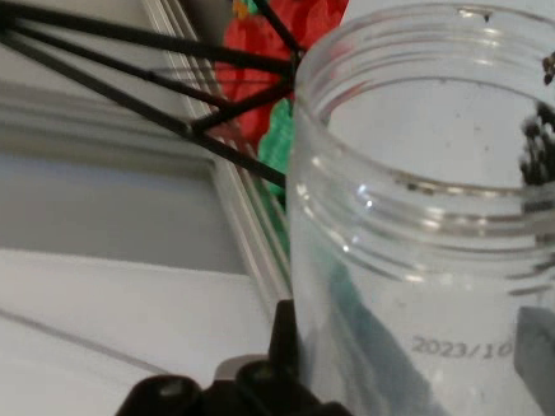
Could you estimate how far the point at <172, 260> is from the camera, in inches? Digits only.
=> 39.5
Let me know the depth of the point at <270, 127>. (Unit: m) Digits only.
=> 1.106
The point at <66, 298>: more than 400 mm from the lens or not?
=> yes
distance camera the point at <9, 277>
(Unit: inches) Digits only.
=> 33.9
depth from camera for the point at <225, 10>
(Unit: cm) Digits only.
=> 167.9
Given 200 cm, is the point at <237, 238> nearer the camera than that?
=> yes
